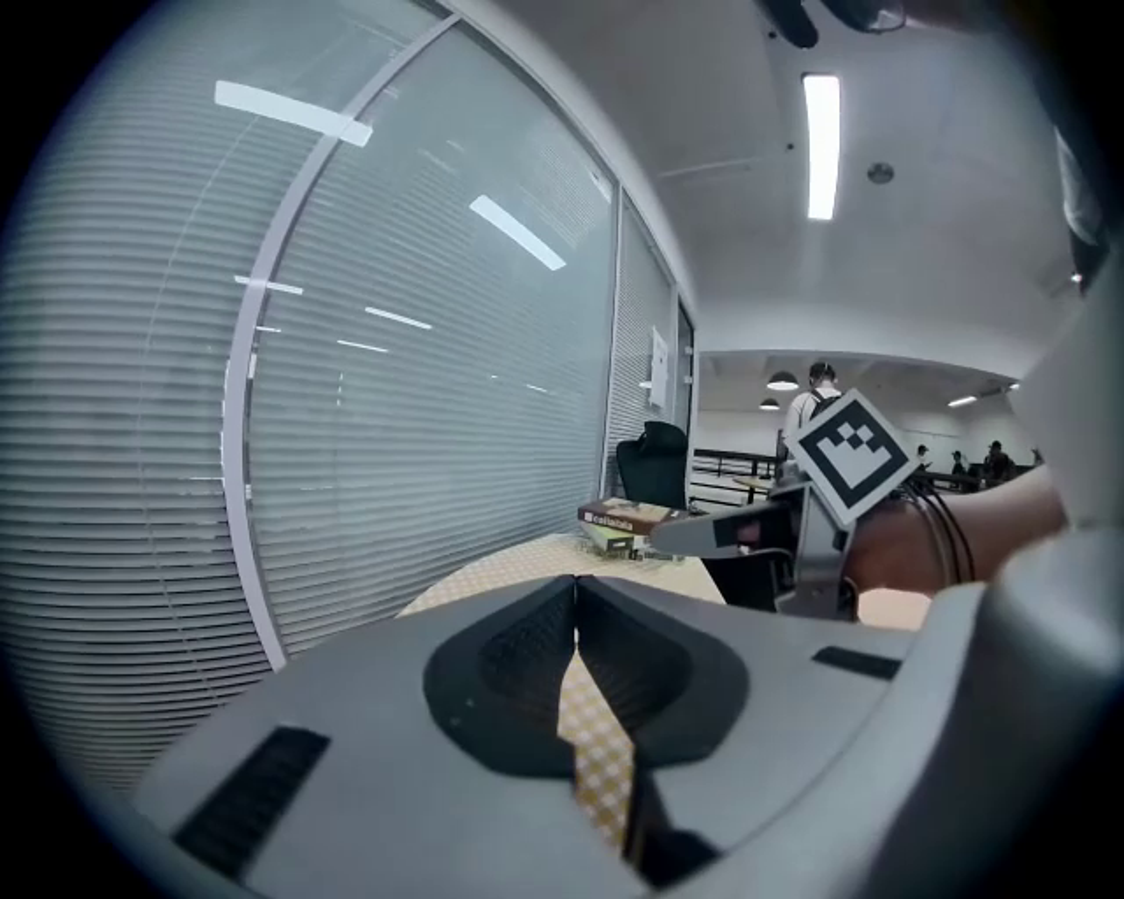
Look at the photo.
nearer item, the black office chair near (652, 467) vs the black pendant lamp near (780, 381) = the black office chair
